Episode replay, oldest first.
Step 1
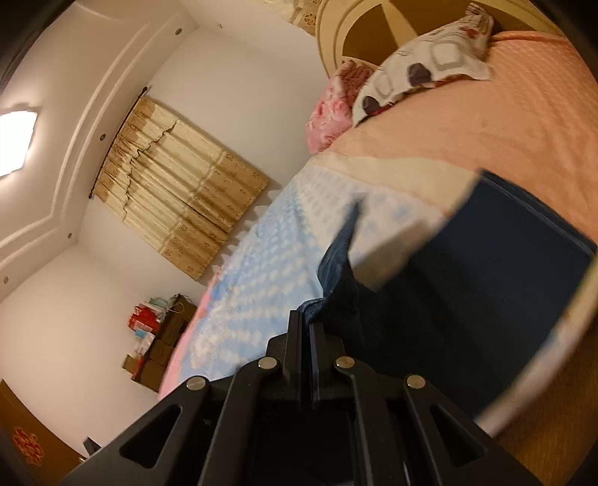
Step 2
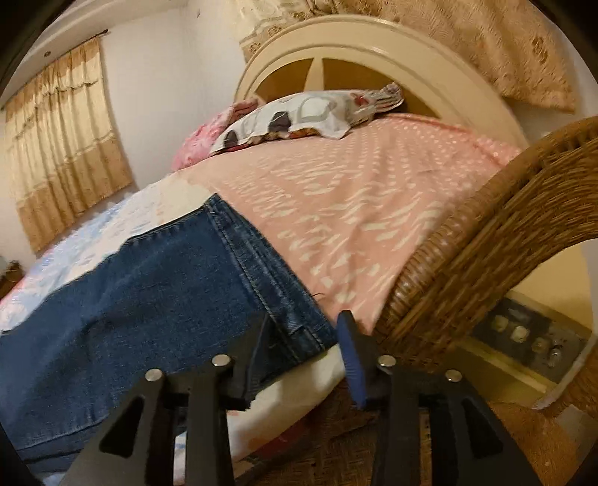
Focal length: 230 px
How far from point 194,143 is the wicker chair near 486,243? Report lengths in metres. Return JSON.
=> {"value_m": 1.25}
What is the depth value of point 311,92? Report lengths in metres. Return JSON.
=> {"value_m": 0.46}
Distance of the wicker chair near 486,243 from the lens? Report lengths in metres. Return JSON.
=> {"value_m": 0.11}
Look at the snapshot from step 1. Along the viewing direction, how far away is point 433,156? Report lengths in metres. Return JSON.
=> {"value_m": 0.27}
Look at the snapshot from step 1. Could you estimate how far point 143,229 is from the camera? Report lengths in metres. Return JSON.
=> {"value_m": 2.29}
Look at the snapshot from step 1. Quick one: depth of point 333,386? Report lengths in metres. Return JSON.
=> {"value_m": 0.07}
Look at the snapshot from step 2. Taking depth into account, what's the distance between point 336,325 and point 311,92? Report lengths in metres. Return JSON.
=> {"value_m": 0.55}
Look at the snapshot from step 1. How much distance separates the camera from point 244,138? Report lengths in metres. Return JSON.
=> {"value_m": 2.10}
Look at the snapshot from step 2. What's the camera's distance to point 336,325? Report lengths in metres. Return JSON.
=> {"value_m": 0.12}
